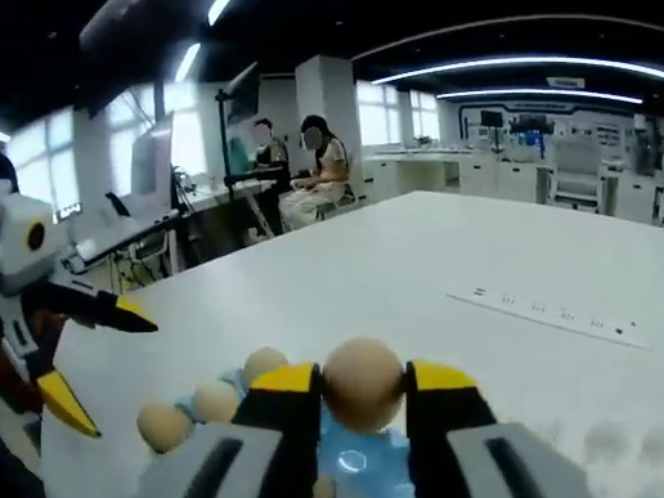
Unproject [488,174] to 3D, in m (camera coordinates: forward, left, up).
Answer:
(2.070, -1.393, 0.670)

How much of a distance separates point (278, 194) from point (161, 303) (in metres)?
2.056

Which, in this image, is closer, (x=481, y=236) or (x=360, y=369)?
(x=360, y=369)

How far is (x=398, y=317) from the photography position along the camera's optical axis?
305 mm

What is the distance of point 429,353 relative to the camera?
0.786 ft

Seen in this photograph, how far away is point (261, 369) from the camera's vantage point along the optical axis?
18.9 centimetres

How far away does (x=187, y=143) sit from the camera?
3543mm

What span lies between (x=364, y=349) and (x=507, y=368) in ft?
0.585

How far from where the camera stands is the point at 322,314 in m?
0.334

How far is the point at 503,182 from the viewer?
196.7cm

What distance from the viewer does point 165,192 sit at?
54.4 cm

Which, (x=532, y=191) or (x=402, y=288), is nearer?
(x=402, y=288)

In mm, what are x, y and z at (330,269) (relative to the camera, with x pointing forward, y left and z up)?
(452, 3, -35)

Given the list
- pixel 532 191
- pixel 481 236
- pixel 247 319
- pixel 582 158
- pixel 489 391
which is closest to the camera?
pixel 489 391

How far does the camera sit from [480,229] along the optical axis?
52.7 centimetres

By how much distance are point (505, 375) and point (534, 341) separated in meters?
0.061

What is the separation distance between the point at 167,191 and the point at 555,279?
2.524 ft

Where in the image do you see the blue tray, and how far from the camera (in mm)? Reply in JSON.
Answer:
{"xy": [350, 456], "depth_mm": 139}
